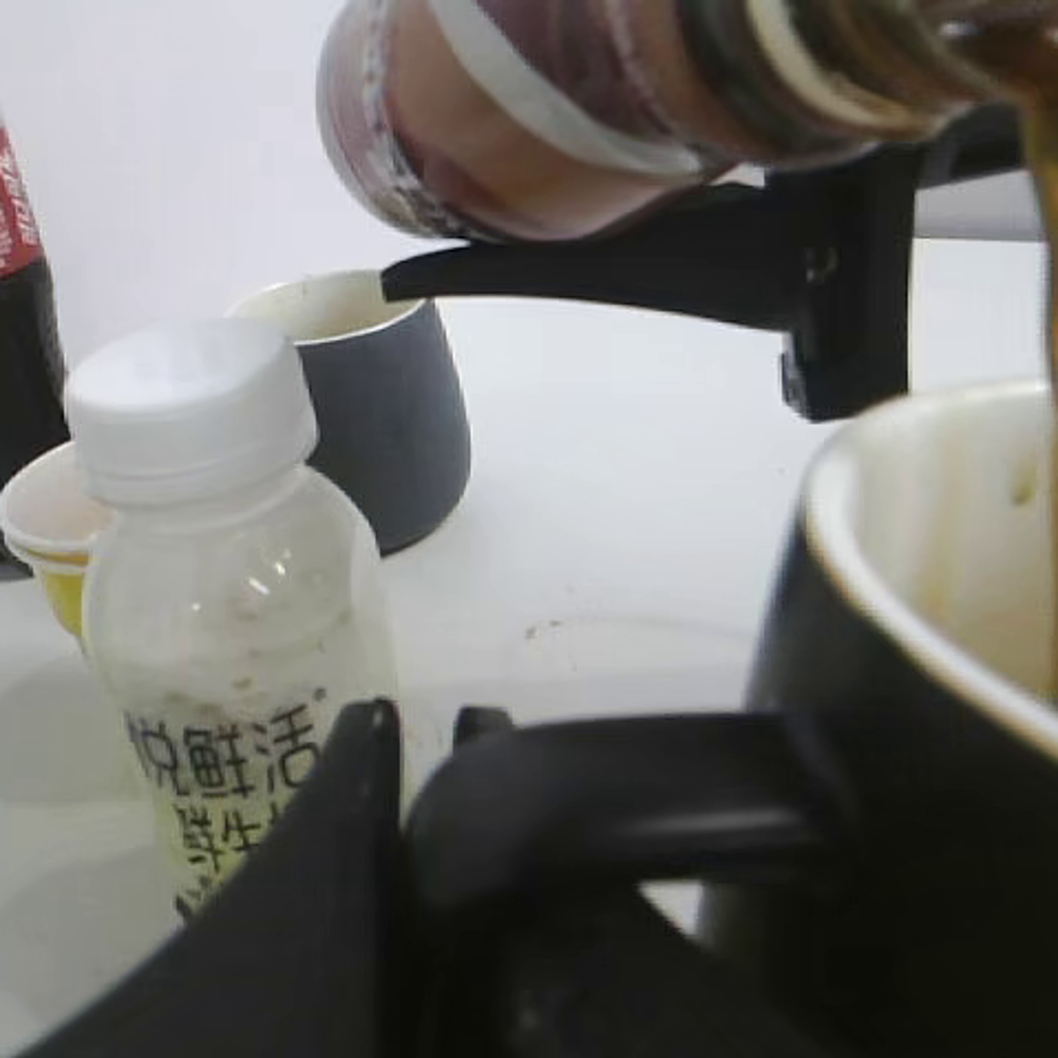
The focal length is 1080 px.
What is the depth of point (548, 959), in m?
0.071
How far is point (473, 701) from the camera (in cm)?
31.8
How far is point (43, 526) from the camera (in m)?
0.281
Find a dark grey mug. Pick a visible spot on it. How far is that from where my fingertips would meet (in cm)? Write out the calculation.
Where the fingertips would meet: at (424, 813), depth ≈ 12.0 cm
Dark grey mug: at (381, 407), depth ≈ 37.8 cm
Ahead = object depth − fingertip depth = 37.8 − 12.0 = 25.8 cm
Right of the fingertips ≈ -0.9 cm
Down from the fingertips ≈ -6.5 cm
Distance = √(ahead² + right² + down²) = √(25.8² + (-0.9)² + (-6.5)²) = 26.6 cm
